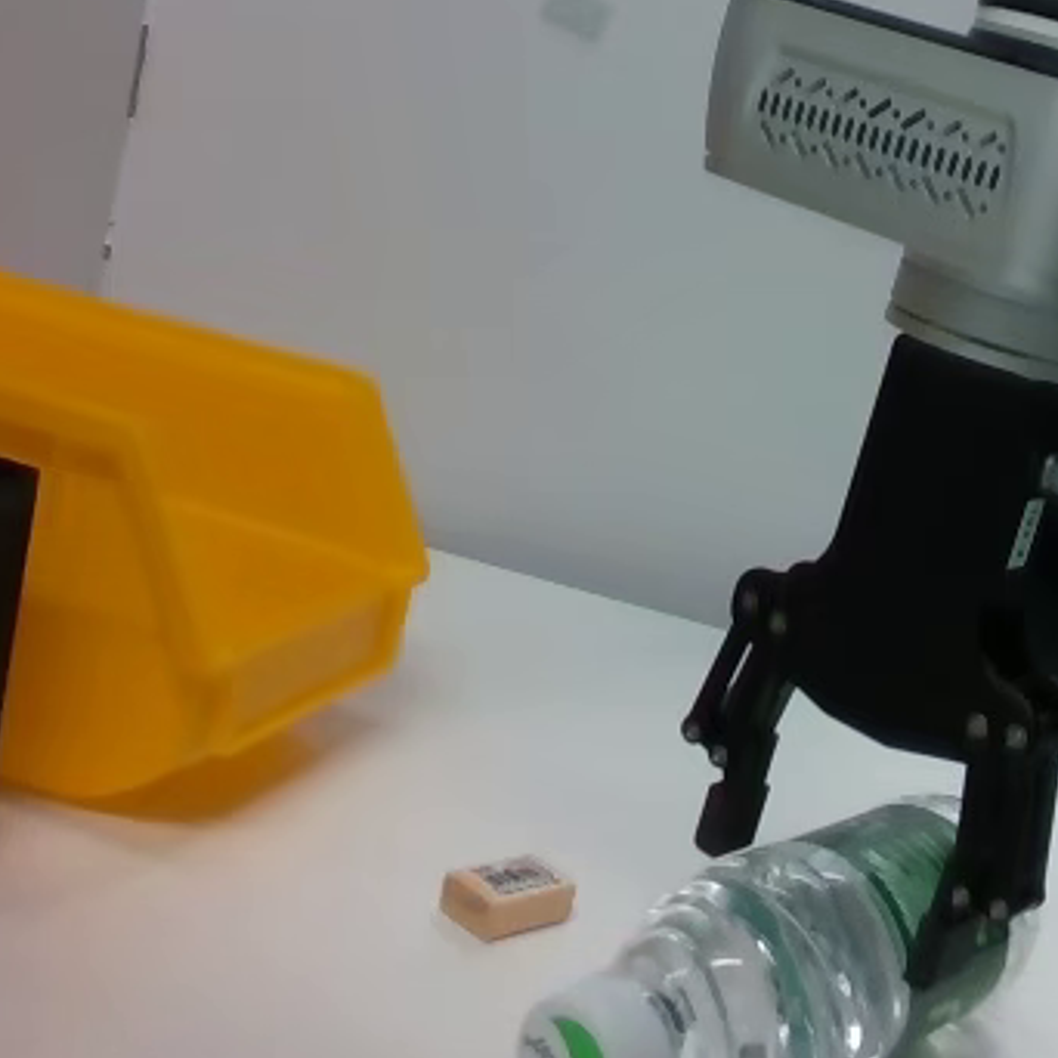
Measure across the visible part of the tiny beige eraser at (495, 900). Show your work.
Real span ≈ 3.7 cm
Endpoints: (444, 911), (575, 885)
Span in the image = √((575 − 444)² + (911 − 885)²) = 134 px
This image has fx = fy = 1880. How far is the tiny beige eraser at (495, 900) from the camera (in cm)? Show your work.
Distance = focal length × real span / span in the image = 1880 × 3.7 / 134 = 51.9 cm
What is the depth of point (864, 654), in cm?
43.9
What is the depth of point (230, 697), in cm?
52.7
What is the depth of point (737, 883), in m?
0.446
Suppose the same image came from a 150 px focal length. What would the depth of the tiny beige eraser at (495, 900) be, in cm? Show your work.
Distance = focal length × real span / span in the image = 150 × 3.7 / 134 = 4.1 cm
